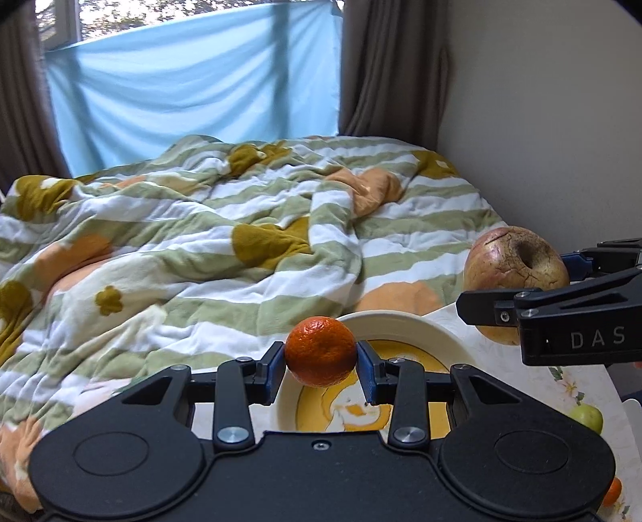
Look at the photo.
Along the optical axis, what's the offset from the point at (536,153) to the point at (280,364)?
about -22.6 inches
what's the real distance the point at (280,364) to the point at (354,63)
about 49.2 inches
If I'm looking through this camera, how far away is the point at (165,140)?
about 42.7 inches
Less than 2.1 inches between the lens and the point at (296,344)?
no
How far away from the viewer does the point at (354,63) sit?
about 38.2 inches
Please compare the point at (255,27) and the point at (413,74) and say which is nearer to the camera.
the point at (255,27)
